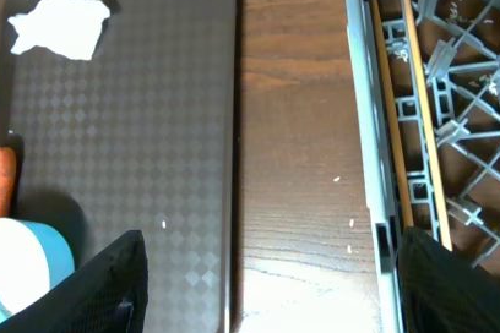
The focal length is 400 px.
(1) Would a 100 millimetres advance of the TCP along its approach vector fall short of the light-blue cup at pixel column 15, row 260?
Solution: yep
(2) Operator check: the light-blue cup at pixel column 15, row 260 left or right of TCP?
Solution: left
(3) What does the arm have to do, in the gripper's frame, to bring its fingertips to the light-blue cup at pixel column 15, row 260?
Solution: left by 277 millimetres, down by 239 millimetres and forward by 241 millimetres
